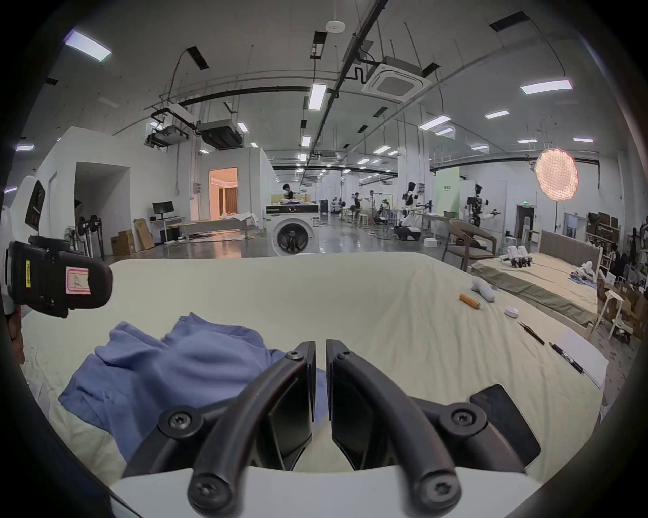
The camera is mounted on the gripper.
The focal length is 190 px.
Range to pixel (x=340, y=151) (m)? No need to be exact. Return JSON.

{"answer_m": 7.9}

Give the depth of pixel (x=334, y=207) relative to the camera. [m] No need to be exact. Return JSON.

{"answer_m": 7.8}

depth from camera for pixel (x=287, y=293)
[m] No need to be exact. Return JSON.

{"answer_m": 0.5}

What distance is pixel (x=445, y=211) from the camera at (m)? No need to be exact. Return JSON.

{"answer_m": 4.6}

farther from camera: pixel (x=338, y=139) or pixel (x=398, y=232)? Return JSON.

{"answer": "pixel (x=338, y=139)"}

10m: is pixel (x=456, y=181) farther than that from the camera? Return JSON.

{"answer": false}

